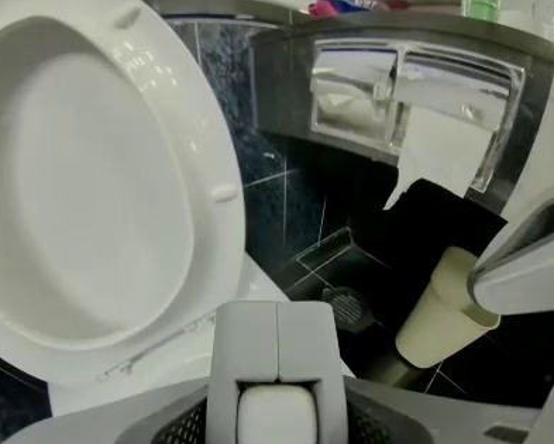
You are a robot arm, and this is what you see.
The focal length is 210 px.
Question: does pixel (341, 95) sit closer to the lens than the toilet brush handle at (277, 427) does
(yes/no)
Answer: No.

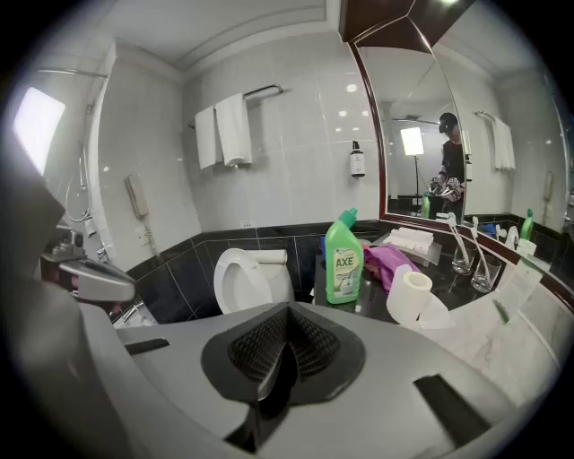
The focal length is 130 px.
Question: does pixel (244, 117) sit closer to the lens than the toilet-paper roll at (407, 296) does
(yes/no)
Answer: No.

